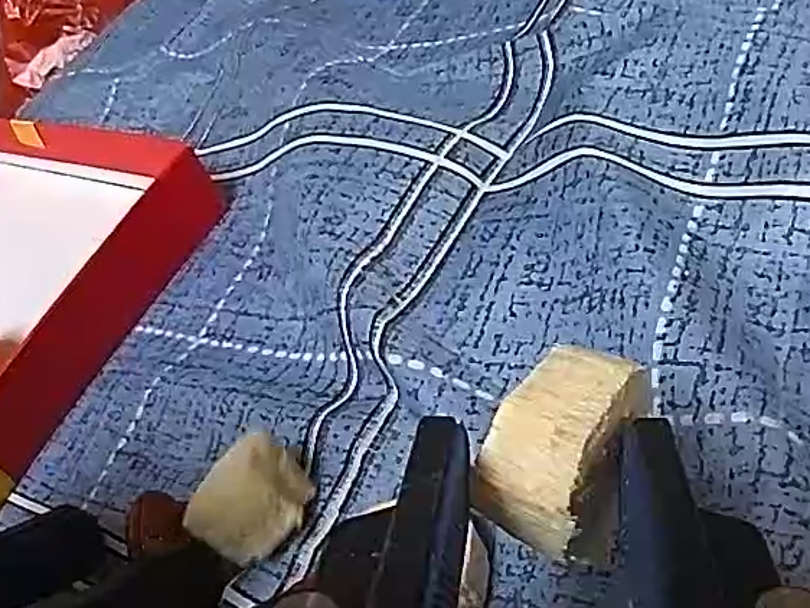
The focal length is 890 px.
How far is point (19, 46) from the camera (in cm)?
86.9
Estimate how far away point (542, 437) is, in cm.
11.4
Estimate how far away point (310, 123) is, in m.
0.304
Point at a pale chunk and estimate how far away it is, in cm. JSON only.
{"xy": [565, 466], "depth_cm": 11.1}
